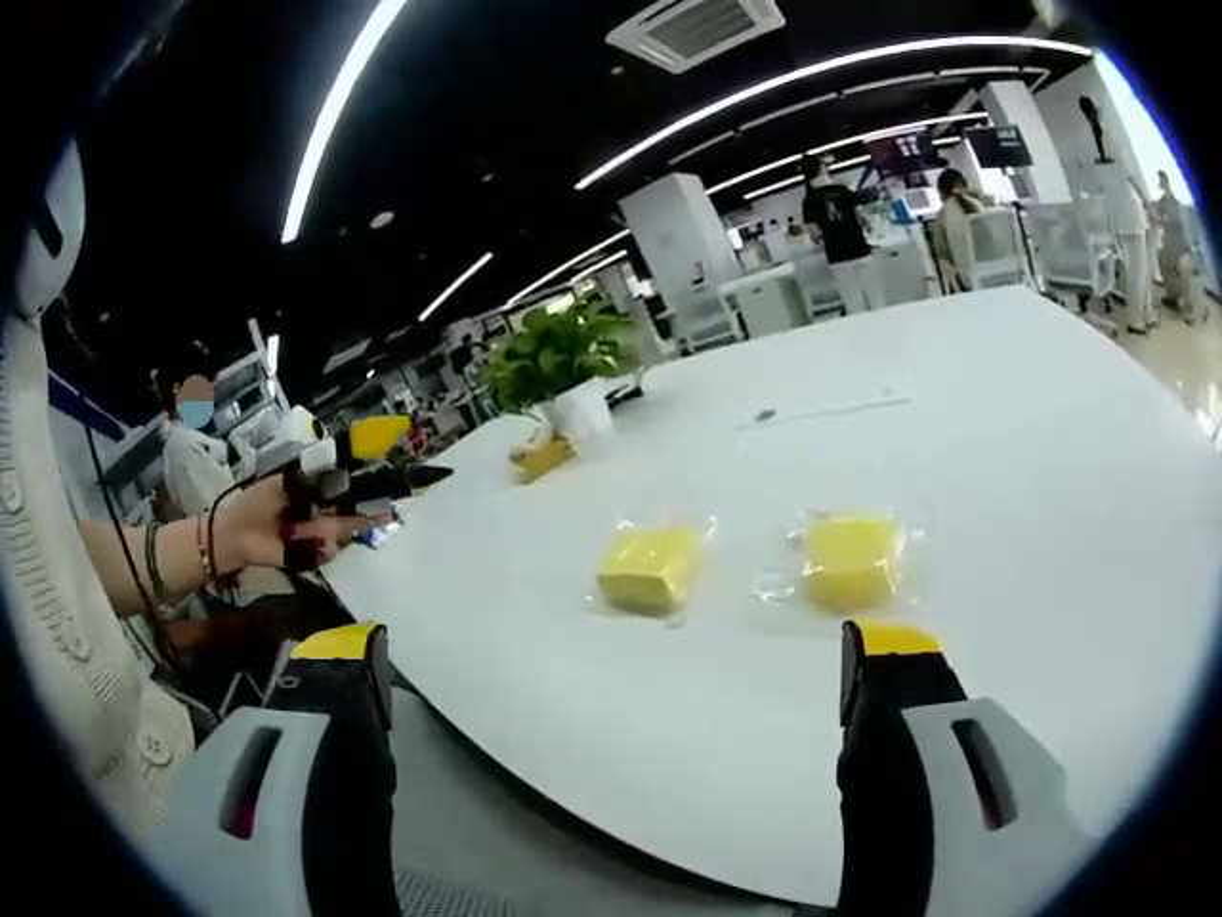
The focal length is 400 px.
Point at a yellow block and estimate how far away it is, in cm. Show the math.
Location: (646, 572)
Edges: (598, 571), (694, 571)
Size in the image = 694 − 598 = 96 px
Actual size ≈ 9.2 cm
Distance = focal length × actual size ÷ size in the image = 400 × 9.2 ÷ 96 = 38.3 cm
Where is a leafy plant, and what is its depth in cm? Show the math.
Location: (566, 348)
Edges: (484, 378), (628, 321)
Size in the image = √((628 − 484)² + (378 − 321)²) = 155 px
Actual size ≈ 35.9 cm
Distance = focal length × actual size ÷ size in the image = 400 × 35.9 ÷ 155 = 92.6 cm
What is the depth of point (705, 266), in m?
4.992
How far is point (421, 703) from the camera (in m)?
0.347
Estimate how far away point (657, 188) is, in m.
4.795
